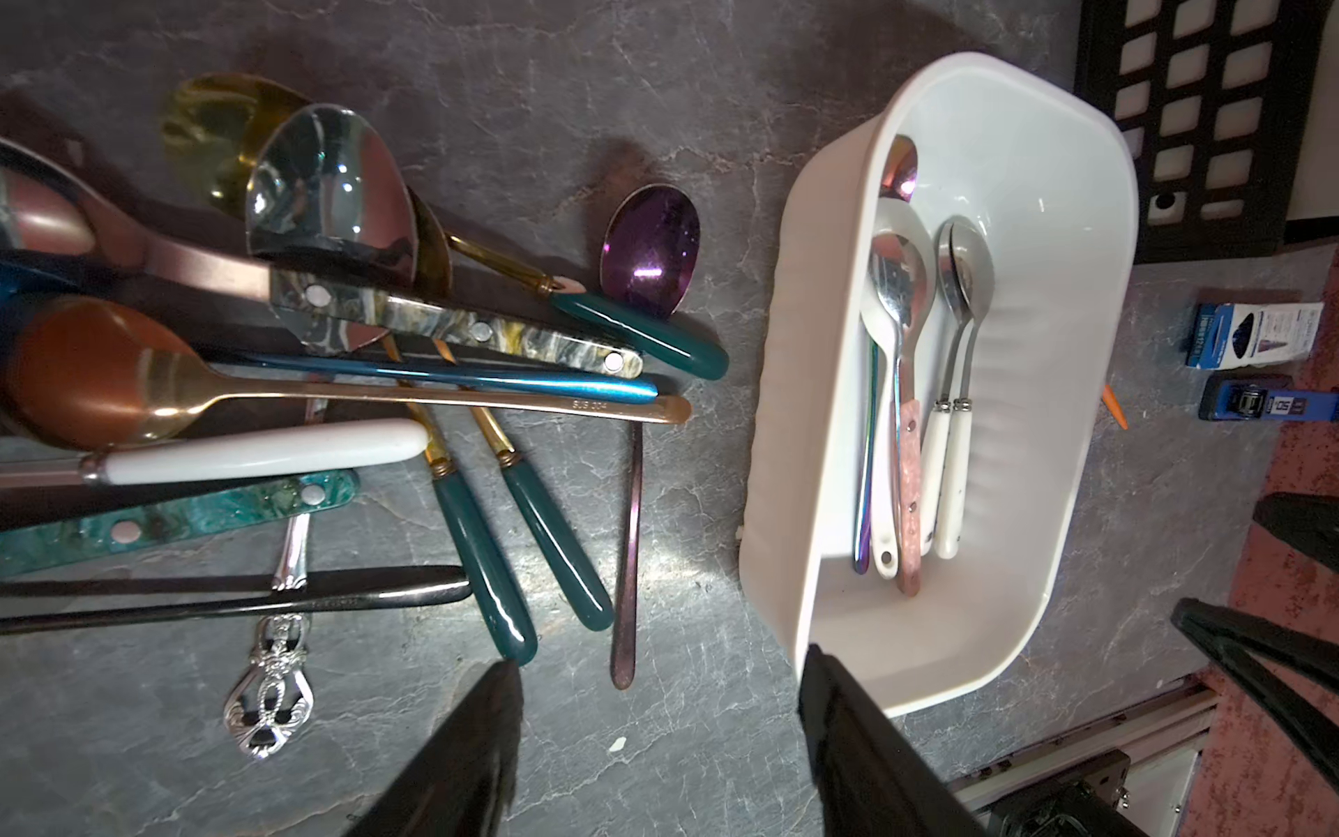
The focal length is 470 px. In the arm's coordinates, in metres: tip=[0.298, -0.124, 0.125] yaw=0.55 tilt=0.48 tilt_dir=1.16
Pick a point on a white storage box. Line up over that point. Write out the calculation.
White storage box: pixel (1025, 161)
Spot straight below the gripper: (558, 492)
Gap right in the image ≈ 0.218 m
Gap up in the image ≈ 0.133 m
Image right, in the arm's axes = (cos(yaw), sin(yaw)) = (cos(0.55), sin(0.55)) = (0.853, 0.523)
Image up, in the arm's axes = (-sin(yaw), cos(yaw)) = (-0.523, 0.853)
Move = gap right * image right + gap up * image up = 0.218 * (0.853, 0.523) + 0.133 * (-0.523, 0.853) = (0.116, 0.227) m
Target = tip + move = (0.298, -0.124) + (0.116, 0.227) = (0.414, 0.103) m
Length of the move = sqrt(0.116^2 + 0.227^2) = 0.255 m
Lined up to begin with (within 0.02 m)? 0.255 >= 0.02, so no
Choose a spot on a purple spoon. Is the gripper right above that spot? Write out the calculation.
Purple spoon: pixel (653, 236)
Spot straight below the gripper: (558, 492)
Gap right in the image ≈ 0.034 m
Gap up in the image ≈ 0.093 m
Image right, in the arm's axes = (cos(yaw), sin(yaw)) = (cos(0.55), sin(0.55)) = (0.853, 0.523)
Image up, in the arm's axes = (-sin(yaw), cos(yaw)) = (-0.523, 0.853)
Move = gap right * image right + gap up * image up = 0.034 * (0.853, 0.523) + 0.093 * (-0.523, 0.853) = (-0.020, 0.097) m
Target = tip + move = (0.298, -0.124) + (-0.020, 0.097) = (0.278, -0.027) m
Length of the move = sqrt((-0.020)^2 + 0.097^2) = 0.099 m
Lined up (within 0.02 m)? 0.099 >= 0.02, so no
